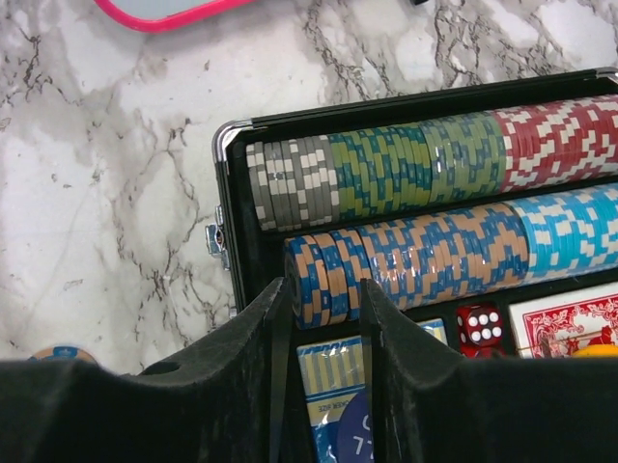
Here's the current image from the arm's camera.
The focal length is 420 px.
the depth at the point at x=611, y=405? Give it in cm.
Around 3 cm.
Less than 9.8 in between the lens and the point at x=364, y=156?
yes
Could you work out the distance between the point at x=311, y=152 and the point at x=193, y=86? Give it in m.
roughly 0.09 m
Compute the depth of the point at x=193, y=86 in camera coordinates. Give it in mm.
228 mm, roughly.
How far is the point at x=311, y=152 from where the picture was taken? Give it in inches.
I'd estimate 7 in.
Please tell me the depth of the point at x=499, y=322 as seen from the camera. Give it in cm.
The camera is 18 cm from the point at x=499, y=322.
